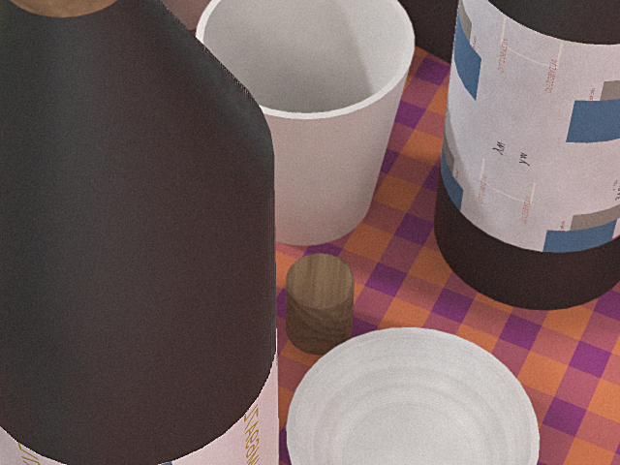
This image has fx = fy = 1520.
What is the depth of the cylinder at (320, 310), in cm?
62.3
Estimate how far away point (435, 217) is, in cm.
65.4
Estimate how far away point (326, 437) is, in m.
0.587
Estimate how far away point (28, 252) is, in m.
0.347
